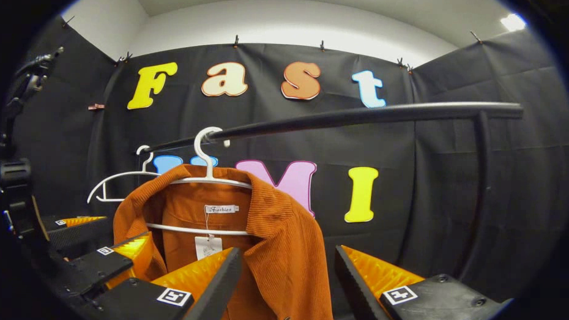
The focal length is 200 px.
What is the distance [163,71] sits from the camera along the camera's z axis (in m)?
0.853

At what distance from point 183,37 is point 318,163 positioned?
4.174ft

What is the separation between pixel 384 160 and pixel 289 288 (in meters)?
0.865

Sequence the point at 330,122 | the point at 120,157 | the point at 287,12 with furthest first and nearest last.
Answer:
the point at 287,12
the point at 120,157
the point at 330,122

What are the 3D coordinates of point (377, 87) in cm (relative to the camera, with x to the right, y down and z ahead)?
(56.5, -49.8, 102.1)

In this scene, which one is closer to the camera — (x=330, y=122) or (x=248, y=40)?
(x=330, y=122)

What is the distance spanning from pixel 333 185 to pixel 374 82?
75.7 cm

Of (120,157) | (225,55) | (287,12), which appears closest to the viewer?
(120,157)

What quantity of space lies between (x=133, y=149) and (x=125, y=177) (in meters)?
0.166

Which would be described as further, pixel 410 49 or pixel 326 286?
pixel 410 49

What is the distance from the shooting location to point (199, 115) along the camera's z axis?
2.860 feet

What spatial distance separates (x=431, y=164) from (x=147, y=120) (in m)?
1.562

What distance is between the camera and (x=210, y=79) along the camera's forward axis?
0.907 meters

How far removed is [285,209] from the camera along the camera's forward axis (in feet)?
1.004

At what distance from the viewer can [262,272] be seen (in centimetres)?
27.0

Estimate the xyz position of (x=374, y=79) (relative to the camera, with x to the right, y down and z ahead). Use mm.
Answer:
(557, -569, 1029)

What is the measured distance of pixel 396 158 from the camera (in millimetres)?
937

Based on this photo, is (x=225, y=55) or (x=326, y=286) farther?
(x=225, y=55)

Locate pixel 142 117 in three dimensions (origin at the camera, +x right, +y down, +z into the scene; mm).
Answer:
(-748, -252, 810)

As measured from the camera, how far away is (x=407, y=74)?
1080 mm

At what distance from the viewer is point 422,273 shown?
2.452ft

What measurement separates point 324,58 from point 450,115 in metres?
1.110

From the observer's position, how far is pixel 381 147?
0.942 m
